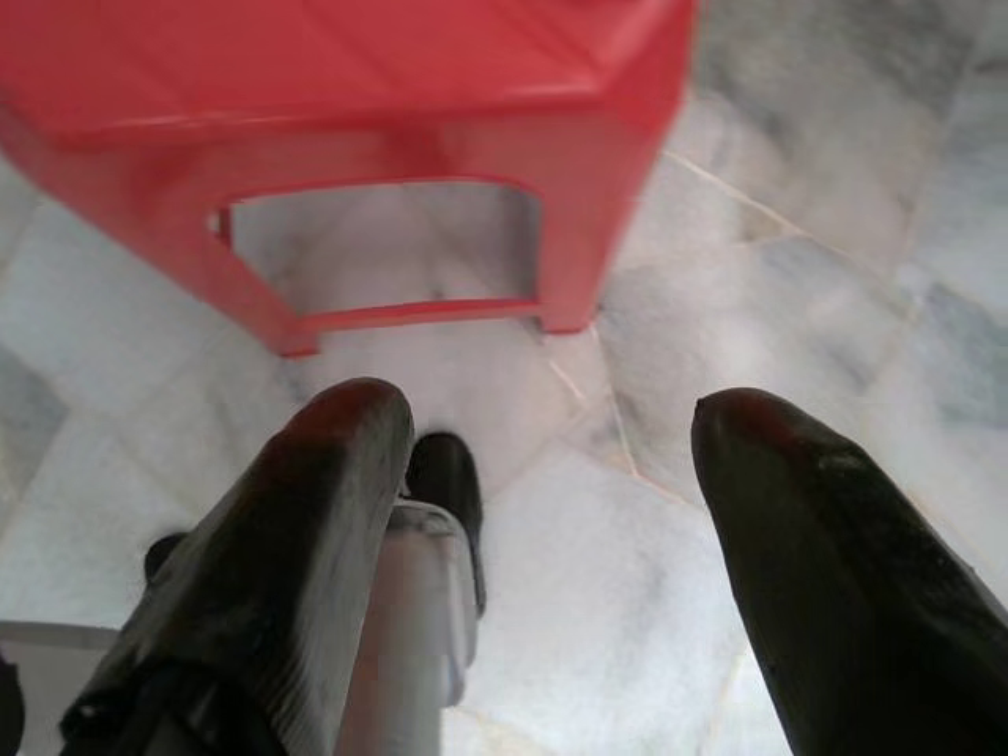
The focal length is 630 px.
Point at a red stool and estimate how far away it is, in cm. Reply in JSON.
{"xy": [155, 114], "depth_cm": 21.4}
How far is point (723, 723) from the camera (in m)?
0.64
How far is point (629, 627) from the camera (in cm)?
63.7
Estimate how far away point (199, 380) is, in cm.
64.5
